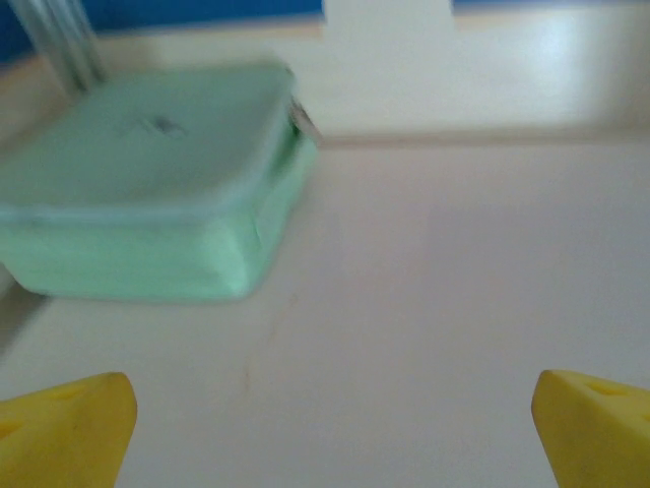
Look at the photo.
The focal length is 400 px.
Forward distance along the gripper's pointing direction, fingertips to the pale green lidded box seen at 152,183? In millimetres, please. 193 mm
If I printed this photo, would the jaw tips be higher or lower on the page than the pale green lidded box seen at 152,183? lower
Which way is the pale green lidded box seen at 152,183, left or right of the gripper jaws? left
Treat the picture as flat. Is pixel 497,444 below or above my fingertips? below
